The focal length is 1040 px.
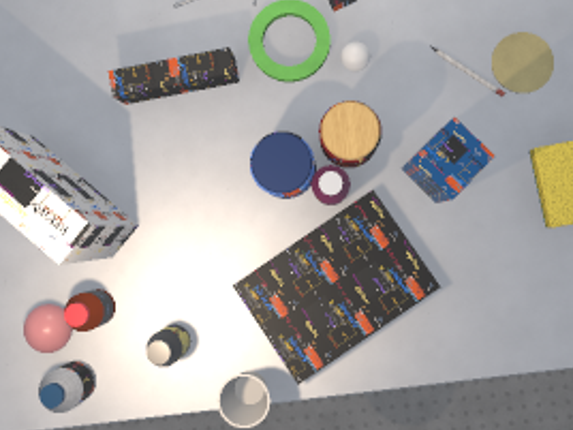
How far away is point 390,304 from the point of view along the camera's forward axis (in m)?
1.43

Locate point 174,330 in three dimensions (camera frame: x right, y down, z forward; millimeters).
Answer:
(-151, 153, 1408)

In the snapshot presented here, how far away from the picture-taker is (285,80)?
145.1cm

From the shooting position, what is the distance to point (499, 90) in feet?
4.76

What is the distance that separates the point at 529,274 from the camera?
145.4 cm

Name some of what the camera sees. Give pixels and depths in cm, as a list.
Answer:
- jar (283, 165): 132.7 cm
- coaster (522, 63): 145.3 cm
- bottle (67, 386): 136.7 cm
- box (35, 191): 118.6 cm

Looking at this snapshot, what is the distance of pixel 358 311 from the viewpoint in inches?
56.54

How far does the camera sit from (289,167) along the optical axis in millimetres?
1327

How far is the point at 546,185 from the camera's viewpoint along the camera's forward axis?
1.42 m

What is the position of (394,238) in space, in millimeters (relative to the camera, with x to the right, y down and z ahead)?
(147, 31, 1435)

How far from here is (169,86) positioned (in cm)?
139.4
